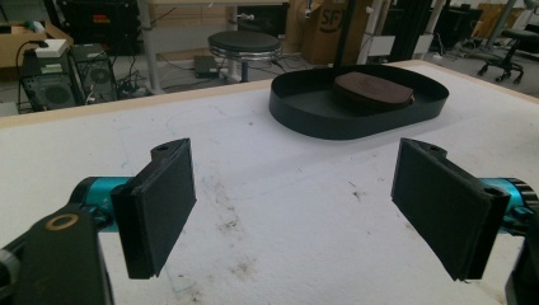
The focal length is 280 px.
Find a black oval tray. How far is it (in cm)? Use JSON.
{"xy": [301, 92], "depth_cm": 43.6}
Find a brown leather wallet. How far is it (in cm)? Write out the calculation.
Position in the image: (364, 90)
Edges: (333, 89), (412, 93)
Size in pixels = √((412 − 333)² + (93 − 89)²) = 79 px
True size ≈ 11.2 cm
Depth = focal length × true size / size in pixels = 280 × 11.2 / 79 = 39.7 cm
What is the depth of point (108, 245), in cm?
19.0
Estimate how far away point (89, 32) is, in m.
2.130
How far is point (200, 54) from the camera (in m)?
2.357
